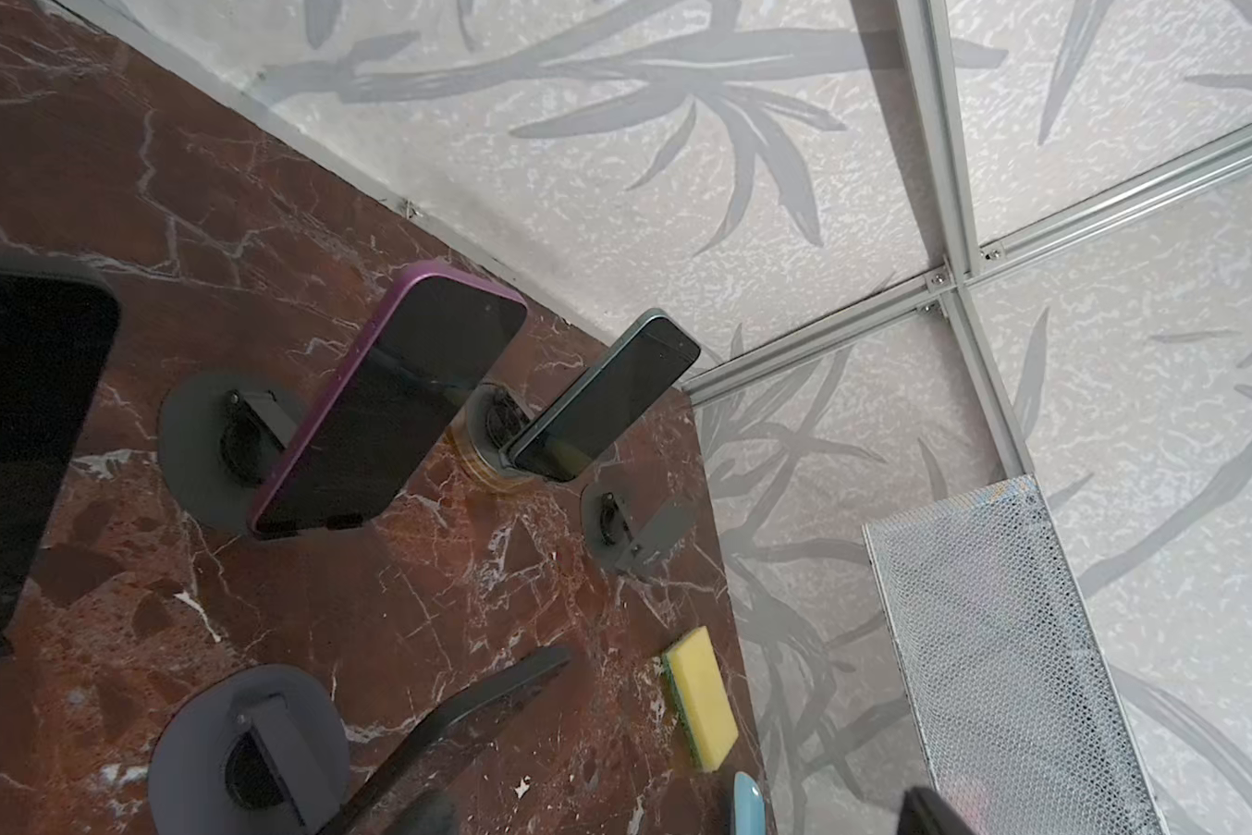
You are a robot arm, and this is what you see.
The real-world length of the black phone seen at <655, 352> comes to approximately 5.7 inches.
Relative to the camera, the black phone seen at <655, 352> sits at a depth of 16.7 inches.
The distance from the black phone seen at <655, 352> to the purple-edged phone seen at <438, 334> is 7.2 inches.
Measured from the camera, the purple-edged phone seen at <438, 334> is 10.5 inches away.
